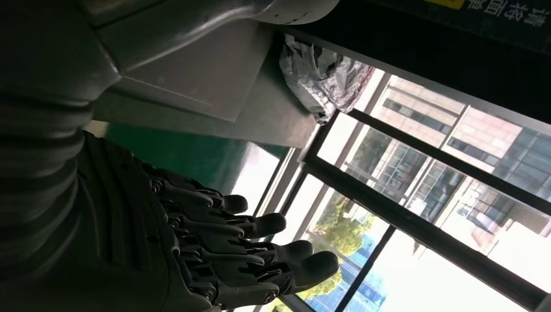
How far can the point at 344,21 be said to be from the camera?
1.040 feet

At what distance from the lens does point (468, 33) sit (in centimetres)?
26.4

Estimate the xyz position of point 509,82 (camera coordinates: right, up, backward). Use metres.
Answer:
(0.212, 0.070, -0.251)

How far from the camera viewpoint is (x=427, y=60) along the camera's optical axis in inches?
11.02

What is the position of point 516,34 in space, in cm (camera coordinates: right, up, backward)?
(21.6, 11.2, -24.8)

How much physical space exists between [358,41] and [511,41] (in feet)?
0.446

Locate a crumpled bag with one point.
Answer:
(321, 75)

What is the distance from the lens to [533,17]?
0.243 meters

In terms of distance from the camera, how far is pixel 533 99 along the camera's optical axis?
9.63 inches

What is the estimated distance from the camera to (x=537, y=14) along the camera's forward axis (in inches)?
9.54

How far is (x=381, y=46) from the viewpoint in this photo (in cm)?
29.9

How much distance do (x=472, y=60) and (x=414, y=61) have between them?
0.049 metres

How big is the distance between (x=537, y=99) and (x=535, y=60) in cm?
3.4

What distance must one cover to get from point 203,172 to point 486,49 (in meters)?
0.443
